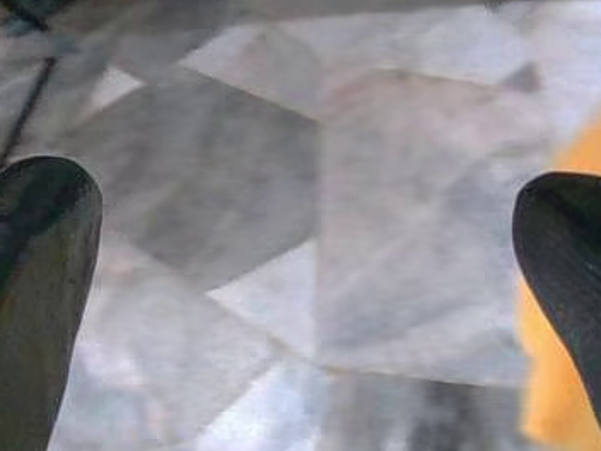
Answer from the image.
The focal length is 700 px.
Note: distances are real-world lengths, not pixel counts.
**how far away is pixel <188, 311> from pixel <50, 210>**
0.890 m

**Distance of pixel <50, 210> from the lens?**
0.081 m

**What's the front-to-back distance from pixel <157, 443> to pixel <313, 115>, relative to the camera?**
0.150 m

**what is distance of pixel <188, 311> to the camera**
0.954 m

**For pixel <284, 277> and pixel <444, 429>, how much farther from the camera is the first?**
0.141 m

**How much distance separates the camera from pixel <480, 64>?**
0.979 m

**What distance is there between pixel <444, 429> and pixel <313, 115>?**
0.482 m

